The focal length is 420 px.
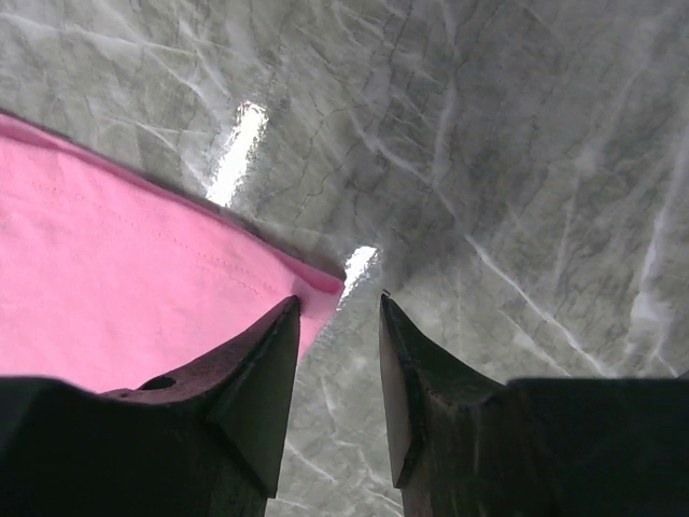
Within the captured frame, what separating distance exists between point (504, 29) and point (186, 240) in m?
0.120

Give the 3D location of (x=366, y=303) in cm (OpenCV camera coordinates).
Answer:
(0.5, 1.8, 16.0)

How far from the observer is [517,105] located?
0.391 ft

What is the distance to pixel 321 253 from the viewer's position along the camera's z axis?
0.150 m

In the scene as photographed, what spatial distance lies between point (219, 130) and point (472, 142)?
77 mm

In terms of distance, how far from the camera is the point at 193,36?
116 mm

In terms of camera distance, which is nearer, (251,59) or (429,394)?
(429,394)

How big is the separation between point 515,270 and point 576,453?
0.410 feet

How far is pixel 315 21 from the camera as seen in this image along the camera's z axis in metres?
0.112

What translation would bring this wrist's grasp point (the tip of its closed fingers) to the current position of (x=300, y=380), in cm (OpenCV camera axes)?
(-1.8, 3.6, 3.6)

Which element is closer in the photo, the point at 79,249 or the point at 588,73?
the point at 588,73

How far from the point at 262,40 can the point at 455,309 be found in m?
0.110

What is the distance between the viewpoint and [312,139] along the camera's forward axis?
0.422 ft

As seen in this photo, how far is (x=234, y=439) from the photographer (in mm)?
73

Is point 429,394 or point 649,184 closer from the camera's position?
point 429,394

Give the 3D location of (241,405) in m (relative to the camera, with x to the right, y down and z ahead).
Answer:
(-0.021, 0.027, 0.078)

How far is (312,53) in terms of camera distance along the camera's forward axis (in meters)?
0.116

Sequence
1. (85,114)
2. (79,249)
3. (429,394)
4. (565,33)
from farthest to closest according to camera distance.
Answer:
1. (79,249)
2. (85,114)
3. (565,33)
4. (429,394)

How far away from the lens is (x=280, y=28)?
0.113m

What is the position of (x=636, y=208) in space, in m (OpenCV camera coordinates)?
(0.090, -0.015, 0.133)

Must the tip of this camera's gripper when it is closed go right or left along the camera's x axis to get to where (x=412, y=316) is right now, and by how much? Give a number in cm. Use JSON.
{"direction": "right", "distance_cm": 2.8}

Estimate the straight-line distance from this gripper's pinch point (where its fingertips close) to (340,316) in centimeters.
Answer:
1.6

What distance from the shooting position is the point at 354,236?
5.72 inches

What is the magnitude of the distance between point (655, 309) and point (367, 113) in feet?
0.412

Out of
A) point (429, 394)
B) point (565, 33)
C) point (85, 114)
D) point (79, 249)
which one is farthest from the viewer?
point (79, 249)

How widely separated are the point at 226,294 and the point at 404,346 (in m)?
0.089

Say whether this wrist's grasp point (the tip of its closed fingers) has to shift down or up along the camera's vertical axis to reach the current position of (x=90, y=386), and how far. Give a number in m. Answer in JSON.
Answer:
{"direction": "down", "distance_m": 0.043}
